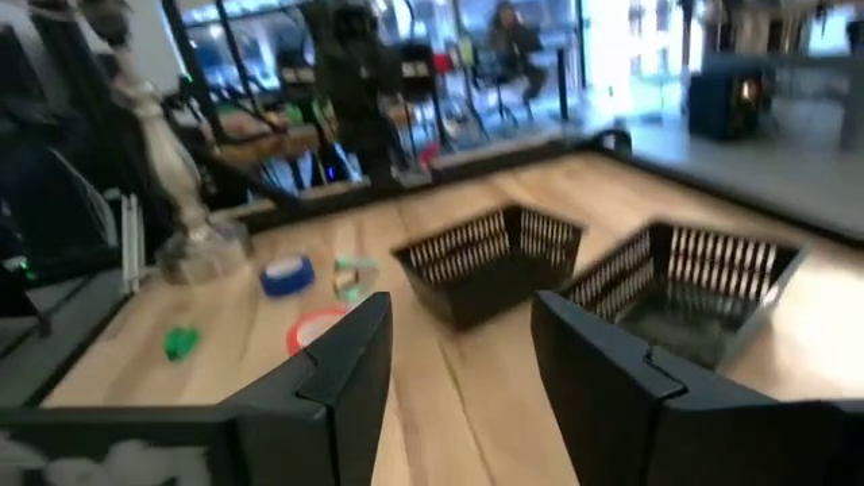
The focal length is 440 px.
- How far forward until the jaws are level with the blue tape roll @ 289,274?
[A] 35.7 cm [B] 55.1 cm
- A
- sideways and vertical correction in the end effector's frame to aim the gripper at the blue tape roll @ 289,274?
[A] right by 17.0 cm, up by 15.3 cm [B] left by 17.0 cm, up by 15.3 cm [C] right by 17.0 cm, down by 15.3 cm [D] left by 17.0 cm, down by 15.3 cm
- D
